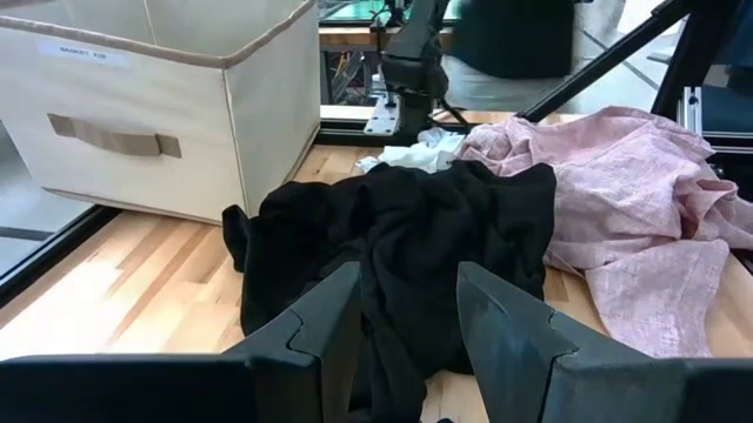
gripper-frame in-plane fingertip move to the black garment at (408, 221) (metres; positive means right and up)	(0.016, -0.069)
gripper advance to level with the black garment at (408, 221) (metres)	0.231
